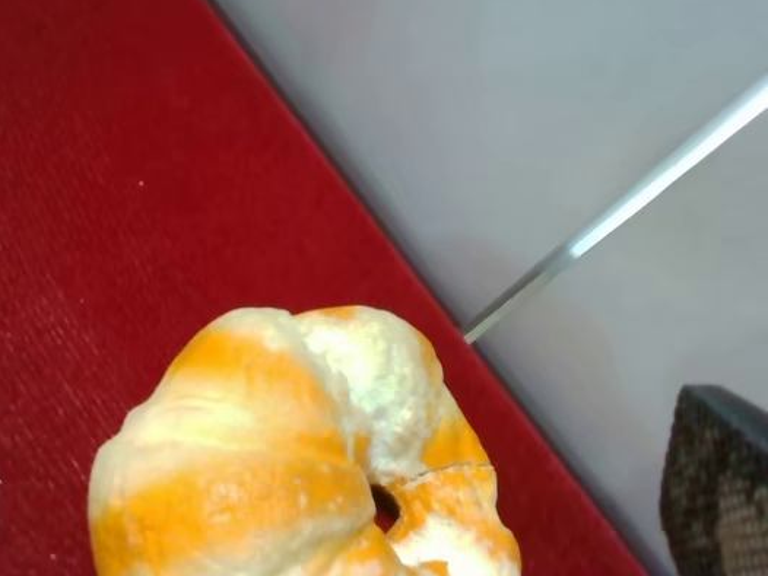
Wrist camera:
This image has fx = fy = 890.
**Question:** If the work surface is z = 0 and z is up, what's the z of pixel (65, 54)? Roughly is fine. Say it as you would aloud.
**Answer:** zero millimetres

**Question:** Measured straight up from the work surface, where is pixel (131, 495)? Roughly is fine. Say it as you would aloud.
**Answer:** thirty-seven millimetres

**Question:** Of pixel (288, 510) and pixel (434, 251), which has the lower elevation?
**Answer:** pixel (434, 251)

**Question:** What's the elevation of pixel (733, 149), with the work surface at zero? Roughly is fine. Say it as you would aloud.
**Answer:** one hundred one millimetres

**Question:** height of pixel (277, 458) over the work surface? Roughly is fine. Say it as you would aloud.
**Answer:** forty-eight millimetres

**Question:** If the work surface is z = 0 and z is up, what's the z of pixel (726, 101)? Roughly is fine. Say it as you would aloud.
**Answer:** one hundred seven millimetres

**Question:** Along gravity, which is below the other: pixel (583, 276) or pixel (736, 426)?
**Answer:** pixel (583, 276)

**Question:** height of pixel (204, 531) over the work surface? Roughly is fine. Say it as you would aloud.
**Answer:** forty-six millimetres

